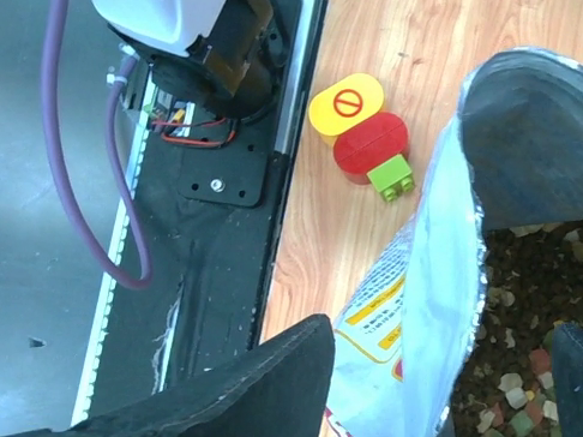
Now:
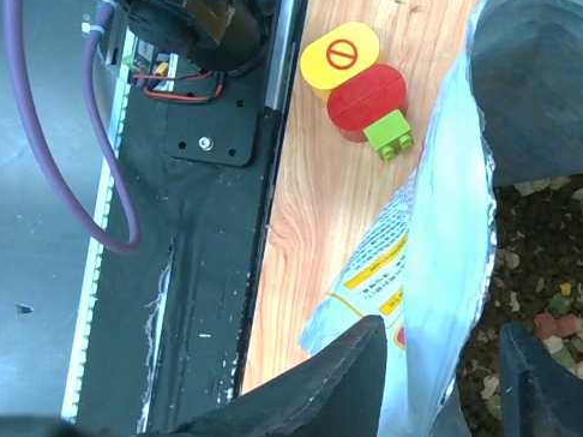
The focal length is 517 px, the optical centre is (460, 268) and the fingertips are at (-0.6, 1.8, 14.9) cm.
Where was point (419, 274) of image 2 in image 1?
[415, 310]
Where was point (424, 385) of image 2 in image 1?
[419, 415]
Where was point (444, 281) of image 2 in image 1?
[438, 318]
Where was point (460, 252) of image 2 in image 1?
[452, 291]
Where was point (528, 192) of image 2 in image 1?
[522, 234]
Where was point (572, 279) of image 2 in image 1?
[565, 316]
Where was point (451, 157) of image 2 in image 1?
[444, 205]
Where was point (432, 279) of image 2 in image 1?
[428, 315]
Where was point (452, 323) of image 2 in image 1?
[446, 357]
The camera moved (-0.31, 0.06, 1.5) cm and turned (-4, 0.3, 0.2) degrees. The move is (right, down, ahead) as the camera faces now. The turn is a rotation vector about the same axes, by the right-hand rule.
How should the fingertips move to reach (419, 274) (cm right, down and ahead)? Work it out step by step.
Same point in image 1: (415, 310)
Lens distortion: small
Without the rotation = (415, 310) rotated by (4, -0.3, -0.2) degrees = (413, 274)
Disparity in x = 413 - 419 = -6 px, too small to triangulate
Depth by eye ≈ 14.8 cm
Right of the camera = (x - centre x) · depth / focal length = (419 - 460) · 14.8 / 517 = -1.2 cm
Down from the camera = (y - centre y) · depth / focal length = (274 - 268) · 14.8 / 517 = 0.2 cm
From the fingertips = (right, down, depth) - fingertips = (-1.2, 0.2, 14.8) - (-0.6, 1.8, 14.9) = (-0.6, -1.6, -0.1) cm
Would the fingertips close on that exact spot? maybe
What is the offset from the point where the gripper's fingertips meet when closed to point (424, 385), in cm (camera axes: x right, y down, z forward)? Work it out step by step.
Same point in image 1: (419, 415)
Lens distortion: small
Without the rotation = (419, 415) rotated by (4, -0.3, -0.2) degrees = (417, 377)
Disparity in y = 377 - 385 = -8 px, too small to triangulate
Depth by eye ≈ 13.9 cm
Right of the camera = (x - centre x) · depth / focal length = (424 - 460) · 13.9 / 517 = -1.0 cm
Down from the camera = (y - centre y) · depth / focal length = (385 - 268) · 13.9 / 517 = 3.1 cm
From the fingertips = (right, down, depth) - fingertips = (-1.0, 3.1, 13.9) - (-0.6, 1.8, 14.9) = (-0.4, 1.3, -1.0) cm
Would the fingertips close on that exact spot? yes
